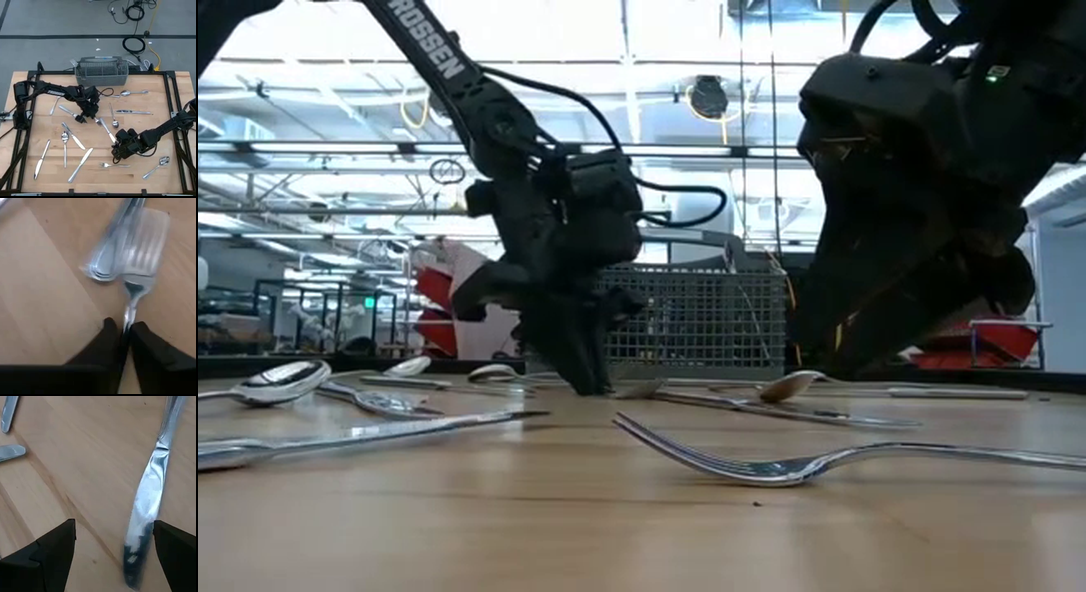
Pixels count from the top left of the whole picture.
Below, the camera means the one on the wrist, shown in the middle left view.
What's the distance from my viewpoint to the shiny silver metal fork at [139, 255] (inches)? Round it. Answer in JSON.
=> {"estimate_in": 4}
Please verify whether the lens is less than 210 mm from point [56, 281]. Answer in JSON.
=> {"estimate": true}
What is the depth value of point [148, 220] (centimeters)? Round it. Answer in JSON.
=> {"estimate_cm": 10}
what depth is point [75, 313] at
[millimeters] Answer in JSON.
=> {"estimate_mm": 88}
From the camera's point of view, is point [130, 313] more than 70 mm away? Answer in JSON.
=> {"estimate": true}
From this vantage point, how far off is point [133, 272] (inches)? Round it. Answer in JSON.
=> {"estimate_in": 4}
